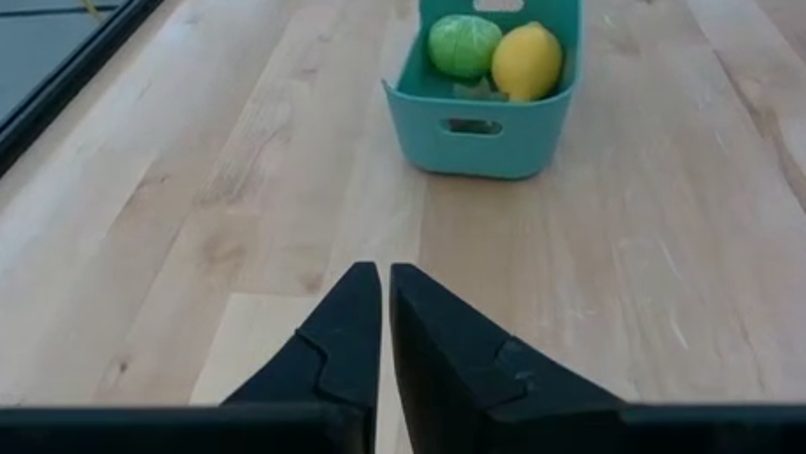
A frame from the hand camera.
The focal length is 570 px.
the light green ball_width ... 46 mm
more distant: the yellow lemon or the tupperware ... the yellow lemon
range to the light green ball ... 383 mm
